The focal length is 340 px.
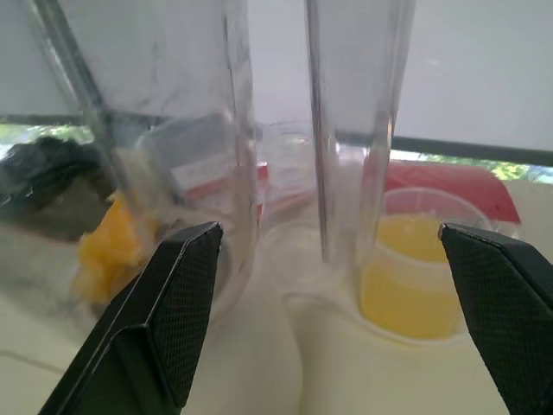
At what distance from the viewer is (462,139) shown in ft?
1.99

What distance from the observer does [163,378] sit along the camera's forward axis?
0.06m

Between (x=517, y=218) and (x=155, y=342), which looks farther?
(x=517, y=218)

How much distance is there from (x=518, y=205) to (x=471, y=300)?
410 mm

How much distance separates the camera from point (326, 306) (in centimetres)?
30.1

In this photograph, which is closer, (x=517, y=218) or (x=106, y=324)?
(x=106, y=324)

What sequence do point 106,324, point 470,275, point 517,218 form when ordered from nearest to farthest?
point 106,324 → point 470,275 → point 517,218

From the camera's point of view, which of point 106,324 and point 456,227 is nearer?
point 106,324

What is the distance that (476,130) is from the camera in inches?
23.22

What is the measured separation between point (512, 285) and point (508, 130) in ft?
2.08

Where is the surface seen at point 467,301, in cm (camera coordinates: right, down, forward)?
(5.0, 2.4, 8.7)

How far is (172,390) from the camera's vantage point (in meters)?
0.07

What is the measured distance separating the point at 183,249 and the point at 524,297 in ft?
0.23

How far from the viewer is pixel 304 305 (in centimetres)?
30.2

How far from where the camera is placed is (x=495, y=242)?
3.03 inches

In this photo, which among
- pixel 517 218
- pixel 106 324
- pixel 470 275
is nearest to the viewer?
pixel 106 324

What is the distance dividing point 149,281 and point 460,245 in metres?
0.08

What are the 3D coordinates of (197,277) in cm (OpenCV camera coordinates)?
(-1.7, 1.6, 7.9)

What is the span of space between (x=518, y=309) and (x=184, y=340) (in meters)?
0.07

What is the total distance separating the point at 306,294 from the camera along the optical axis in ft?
1.02

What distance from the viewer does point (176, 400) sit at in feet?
0.22

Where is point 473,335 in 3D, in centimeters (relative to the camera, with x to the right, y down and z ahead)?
(4.9, 3.1, 8.3)

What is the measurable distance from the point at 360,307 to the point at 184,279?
24.8 centimetres
